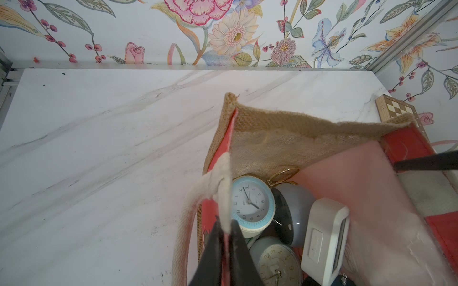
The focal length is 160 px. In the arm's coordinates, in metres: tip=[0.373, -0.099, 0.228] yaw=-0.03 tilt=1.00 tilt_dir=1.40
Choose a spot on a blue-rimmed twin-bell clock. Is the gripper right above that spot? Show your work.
Blue-rimmed twin-bell clock: pixel (251, 203)
Spot straight below the gripper: (200, 235)
Error right in the picture ≈ 0.071 m
Error up in the picture ≈ 0.040 m
Picture right, in the arm's axes = (cos(yaw), sin(yaw)) = (cos(-0.03), sin(-0.03)) = (1.000, -0.030)
Picture up, in the arm's axes = (-sin(yaw), cos(yaw)) = (0.030, 1.000)
Move = error right * picture right + error up * picture up = 0.071 * (1.000, -0.030) + 0.040 * (0.030, 1.000) = (0.072, 0.038) m
New position = tip + move = (0.373, -0.099) + (0.072, 0.038) = (0.445, -0.061) m
Length of the move = sqrt(0.072^2 + 0.038^2) = 0.081 m
Lined up (within 0.02 m)? 0.081 >= 0.02, so no
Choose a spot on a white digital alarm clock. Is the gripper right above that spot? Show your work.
White digital alarm clock: pixel (324, 238)
Spot straight below the gripper: (200, 235)
Error right in the picture ≈ 0.121 m
Error up in the picture ≈ -0.004 m
Picture right, in the arm's axes = (cos(yaw), sin(yaw)) = (cos(-0.03), sin(-0.03)) = (1.000, -0.030)
Picture up, in the arm's axes = (-sin(yaw), cos(yaw)) = (0.030, 1.000)
Move = error right * picture right + error up * picture up = 0.121 * (1.000, -0.030) + (-0.004) * (0.030, 1.000) = (0.121, -0.008) m
New position = tip + move = (0.373, -0.099) + (0.121, -0.008) = (0.494, -0.107) m
Length of the move = sqrt(0.121^2 + (-0.008)^2) = 0.121 m
Lined up (within 0.02 m)? 0.121 >= 0.02, so no
